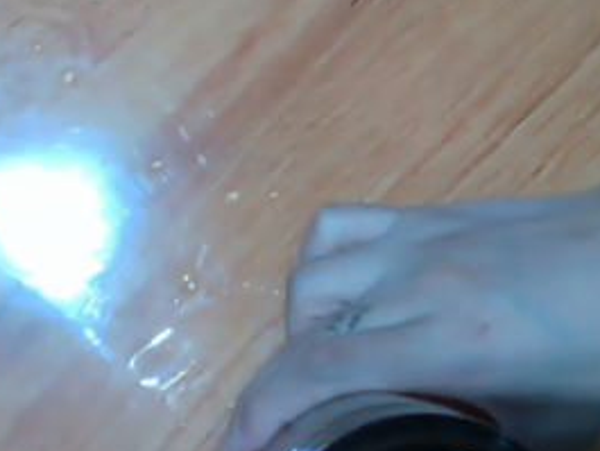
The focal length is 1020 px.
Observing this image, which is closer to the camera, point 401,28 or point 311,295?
point 311,295

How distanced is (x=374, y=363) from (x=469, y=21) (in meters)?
0.12

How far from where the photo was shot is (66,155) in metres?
0.30

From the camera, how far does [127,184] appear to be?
0.31 metres

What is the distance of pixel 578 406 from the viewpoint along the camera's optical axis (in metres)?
0.27

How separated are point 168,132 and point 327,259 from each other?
0.06 meters

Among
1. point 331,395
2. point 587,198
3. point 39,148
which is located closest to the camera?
point 331,395

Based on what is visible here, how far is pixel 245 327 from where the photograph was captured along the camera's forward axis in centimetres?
30.7

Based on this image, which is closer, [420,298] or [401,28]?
[420,298]

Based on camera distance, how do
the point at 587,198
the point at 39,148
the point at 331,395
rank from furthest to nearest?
the point at 39,148, the point at 587,198, the point at 331,395

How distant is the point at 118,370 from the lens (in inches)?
11.87

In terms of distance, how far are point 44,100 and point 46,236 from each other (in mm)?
41

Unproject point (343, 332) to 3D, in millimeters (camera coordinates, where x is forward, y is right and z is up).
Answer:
(275, 12, -29)

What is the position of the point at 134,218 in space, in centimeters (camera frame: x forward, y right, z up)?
(30.6, -5.0, 0.2)

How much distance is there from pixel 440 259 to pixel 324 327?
0.121 ft

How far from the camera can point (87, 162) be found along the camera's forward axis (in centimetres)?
30.6

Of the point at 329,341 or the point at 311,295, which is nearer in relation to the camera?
the point at 329,341

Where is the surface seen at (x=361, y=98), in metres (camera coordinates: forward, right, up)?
(0.317, 0.018, 0.038)

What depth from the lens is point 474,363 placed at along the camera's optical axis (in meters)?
0.26

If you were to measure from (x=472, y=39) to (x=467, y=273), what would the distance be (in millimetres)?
85

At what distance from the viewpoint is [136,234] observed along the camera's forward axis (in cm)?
30.6

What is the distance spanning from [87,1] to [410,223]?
0.386 feet

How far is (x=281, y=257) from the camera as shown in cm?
31.0
